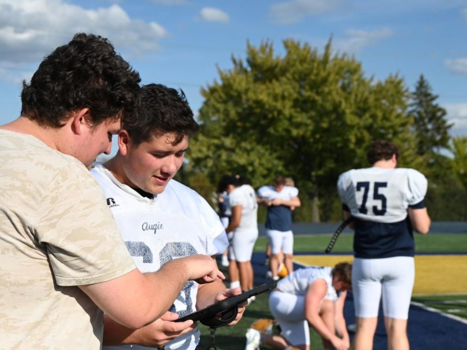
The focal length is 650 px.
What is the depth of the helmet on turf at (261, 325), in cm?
740.2
